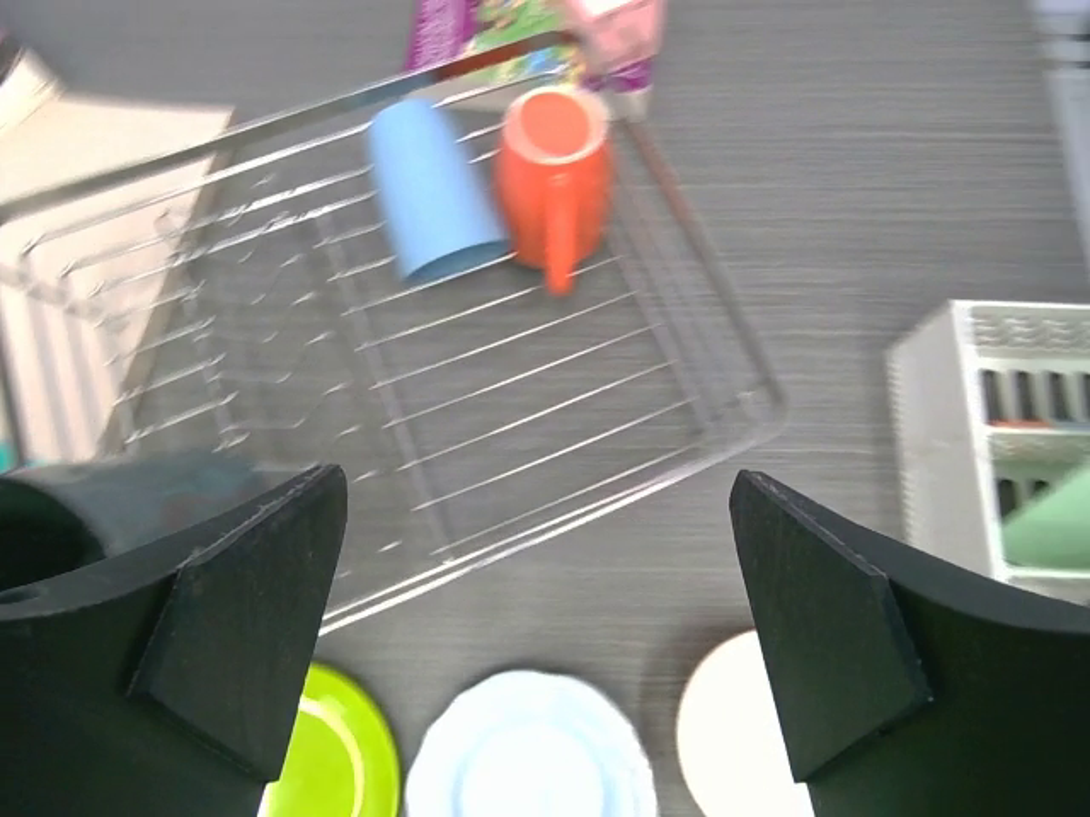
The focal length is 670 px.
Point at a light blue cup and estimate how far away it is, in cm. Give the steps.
Location: (445, 225)
Edge pixels: (402, 100), (460, 273)
Size in the image = √((460 - 402)² + (273 - 100)²) = 182 px
Physical size ≈ 12.0 cm
Depth = focal length · physical size / size in the image = 670 · 12.0 / 182 = 44.2 cm
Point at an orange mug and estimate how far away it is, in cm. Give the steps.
Location: (554, 162)
Edge pixels: (552, 87), (552, 291)
Size in the image = 291 - 87 = 204 px
Physical size ≈ 12.3 cm
Depth = focal length · physical size / size in the image = 670 · 12.3 / 204 = 40.4 cm
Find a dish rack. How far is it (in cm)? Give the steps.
Location: (494, 412)
Edge pixels: (295, 111), (486, 563)
Size in the image = √((486 - 295)² + (563 - 111)²) = 491 px
Physical size ≈ 31.8 cm
Depth = focal length · physical size / size in the image = 670 · 31.8 / 491 = 43.4 cm
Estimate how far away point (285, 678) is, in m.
0.117
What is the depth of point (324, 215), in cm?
52.8
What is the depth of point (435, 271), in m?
0.469
